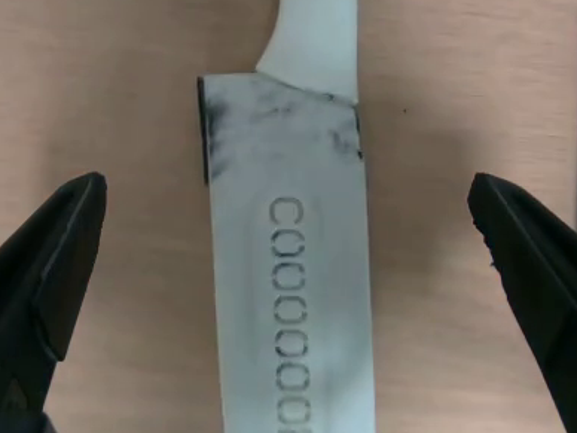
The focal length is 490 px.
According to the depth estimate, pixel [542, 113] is one hundred sixty-four millimetres from the camera.
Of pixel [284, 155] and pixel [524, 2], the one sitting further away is pixel [524, 2].
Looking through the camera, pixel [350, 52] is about one hundred forty-five millimetres away.
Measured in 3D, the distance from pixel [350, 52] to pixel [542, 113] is sixty-nine millimetres.
